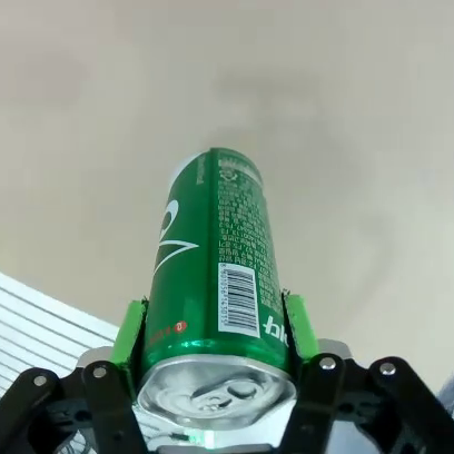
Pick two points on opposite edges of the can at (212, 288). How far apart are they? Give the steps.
Real span ≈ 4.2 cm
Edges: (151, 288), (278, 288)
Span in pixels = 278 − 151 = 127 px
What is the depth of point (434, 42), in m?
0.322
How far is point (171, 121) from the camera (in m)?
0.338
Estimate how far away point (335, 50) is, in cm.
32.4
